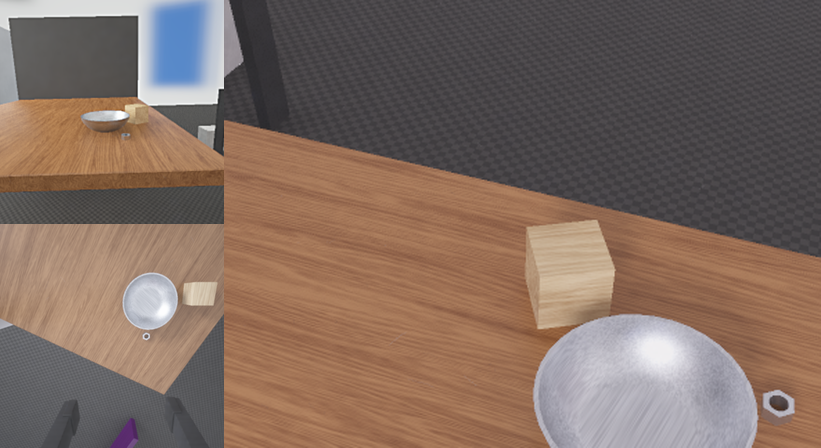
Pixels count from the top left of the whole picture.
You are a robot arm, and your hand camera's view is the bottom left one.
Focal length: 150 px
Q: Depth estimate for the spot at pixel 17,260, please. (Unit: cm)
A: 36 cm
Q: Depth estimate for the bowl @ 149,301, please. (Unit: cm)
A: 39 cm
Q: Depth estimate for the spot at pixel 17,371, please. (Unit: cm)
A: 120 cm
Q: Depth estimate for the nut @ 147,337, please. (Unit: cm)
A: 41 cm
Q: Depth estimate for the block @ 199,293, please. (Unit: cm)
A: 33 cm
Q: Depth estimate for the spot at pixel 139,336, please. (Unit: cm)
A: 42 cm
